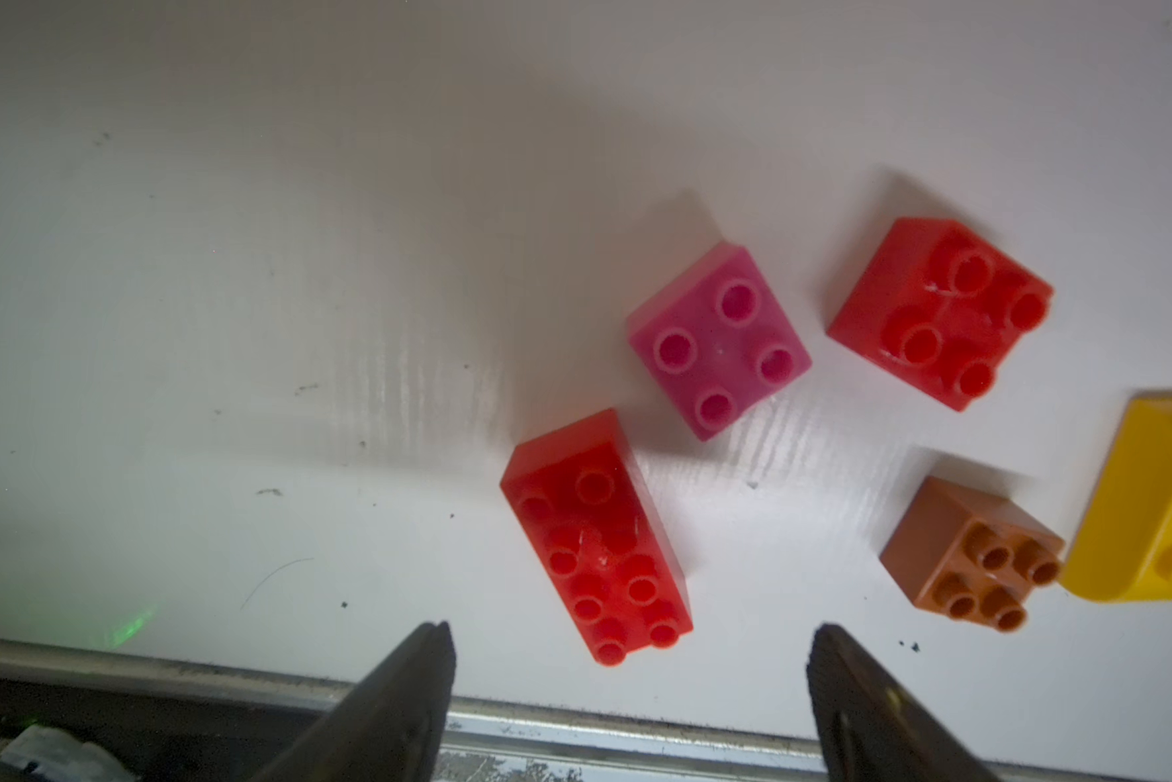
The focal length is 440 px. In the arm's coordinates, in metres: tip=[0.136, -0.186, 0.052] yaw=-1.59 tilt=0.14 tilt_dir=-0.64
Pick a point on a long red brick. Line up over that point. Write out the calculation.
Long red brick: pixel (595, 536)
Spot straight below the gripper: (623, 565)
Error right in the picture ~ -0.007 m
Error up in the picture ~ 0.008 m
Picture right, in the arm's axes = (cos(yaw), sin(yaw)) = (cos(-1.59), sin(-1.59)) = (-0.019, -1.000)
Picture up, in the arm's axes = (-sin(yaw), cos(yaw)) = (1.000, -0.019)
Move = error right * picture right + error up * picture up = -0.007 * (-0.019, -1.000) + 0.008 * (1.000, -0.019) = (0.008, 0.007) m
Target = tip + move = (0.136, -0.186) + (0.008, 0.007) = (0.144, -0.179) m
Distance to move = sqrt(0.008**2 + 0.007**2) = 0.011 m
Lined up before the move (within 0.02 m)? 0.011 < 0.02, so yes
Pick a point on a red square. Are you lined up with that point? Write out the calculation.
Red square: pixel (939, 309)
Spot straight below the gripper: (623, 565)
Error right in the picture ~ 0.071 m
Error up in the picture ~ 0.062 m
Picture right, in the arm's axes = (cos(yaw), sin(yaw)) = (cos(-1.59), sin(-1.59)) = (-0.019, -1.000)
Picture up, in the arm's axes = (-sin(yaw), cos(yaw)) = (1.000, -0.019)
Move = error right * picture right + error up * picture up = 0.071 * (-0.019, -1.000) + 0.062 * (1.000, -0.019) = (0.061, -0.072) m
Target = tip + move = (0.136, -0.186) + (0.061, -0.072) = (0.197, -0.258) m
Distance to move = sqrt(0.061**2 + (-0.072)**2) = 0.094 m
Lined up (within 0.02 m)? 0.094 >= 0.02, so no
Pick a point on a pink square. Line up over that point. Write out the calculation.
Pink square: pixel (719, 341)
Spot straight below the gripper: (623, 565)
Error right in the picture ~ 0.023 m
Error up in the picture ~ 0.056 m
Picture right, in the arm's axes = (cos(yaw), sin(yaw)) = (cos(-1.59), sin(-1.59)) = (-0.019, -1.000)
Picture up, in the arm's axes = (-sin(yaw), cos(yaw)) = (1.000, -0.019)
Move = error right * picture right + error up * picture up = 0.023 * (-0.019, -1.000) + 0.056 * (1.000, -0.019) = (0.056, -0.024) m
Target = tip + move = (0.136, -0.186) + (0.056, -0.024) = (0.192, -0.210) m
Distance to move = sqrt(0.056**2 + (-0.024)**2) = 0.061 m
Lined up before the move (within 0.02 m)? 0.061 >= 0.02, so no
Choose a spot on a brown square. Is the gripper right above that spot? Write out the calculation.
Brown square: pixel (973, 551)
Spot straight below the gripper: (623, 565)
Error right in the picture ~ 0.096 m
Error up in the picture ~ 0.001 m
Picture right, in the arm's axes = (cos(yaw), sin(yaw)) = (cos(-1.59), sin(-1.59)) = (-0.019, -1.000)
Picture up, in the arm's axes = (-sin(yaw), cos(yaw)) = (1.000, -0.019)
Move = error right * picture right + error up * picture up = 0.096 * (-0.019, -1.000) + 0.001 * (1.000, -0.019) = (-0.001, -0.096) m
Target = tip + move = (0.136, -0.186) + (-0.001, -0.096) = (0.135, -0.282) m
Distance to move = sqrt((-0.001)**2 + (-0.096)**2) = 0.096 m
Lined up (within 0.02 m)? 0.096 >= 0.02, so no
